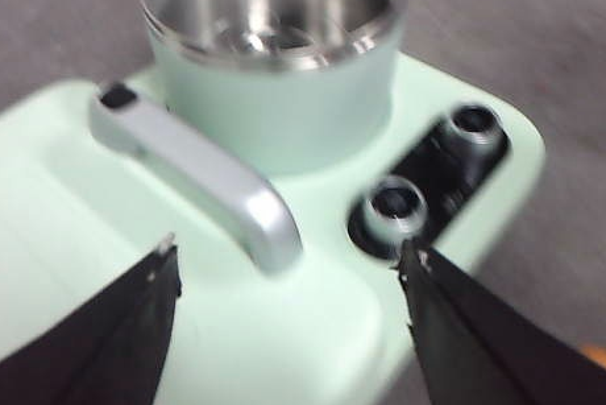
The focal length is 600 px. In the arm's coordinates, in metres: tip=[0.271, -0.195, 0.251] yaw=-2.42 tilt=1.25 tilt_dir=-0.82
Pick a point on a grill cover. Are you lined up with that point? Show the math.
Grill cover: pixel (5, 247)
Going straight down, the gripper lands: below the picture
Offset right in the picture: about -0.151 m
Offset up in the picture: about 0.112 m
Picture right, in the arm's axes = (cos(yaw), sin(yaw)) = (cos(-2.42), sin(-2.42)) = (-0.751, -0.661)
Picture up, in the arm's axes = (-sin(yaw), cos(yaw)) = (0.661, -0.751)
Move = offset right * picture right + offset up * picture up = -0.151 * (-0.751, -0.661) + 0.112 * (0.661, -0.751) = (0.187, 0.016) m
New position = tip + move = (0.271, -0.195) + (0.187, 0.016) = (0.458, -0.179) m
Length of the move = sqrt(0.187^2 + 0.016^2) = 0.188 m
Lined up (within 0.02 m)? 0.188 >= 0.02, so no
